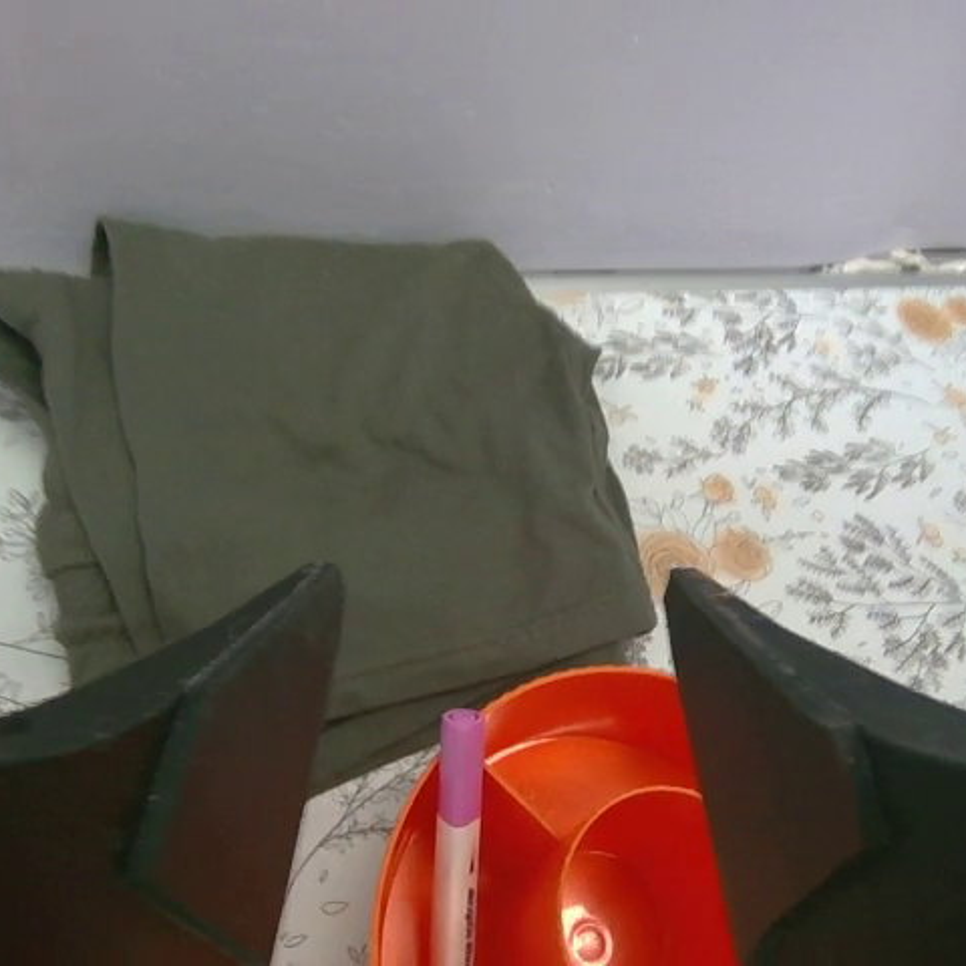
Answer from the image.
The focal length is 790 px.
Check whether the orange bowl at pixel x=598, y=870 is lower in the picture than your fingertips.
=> yes
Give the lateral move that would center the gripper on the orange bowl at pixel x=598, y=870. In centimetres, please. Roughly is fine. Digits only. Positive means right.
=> 3
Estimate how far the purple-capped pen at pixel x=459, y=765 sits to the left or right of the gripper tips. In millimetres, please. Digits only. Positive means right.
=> -12
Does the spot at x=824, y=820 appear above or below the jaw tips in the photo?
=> below
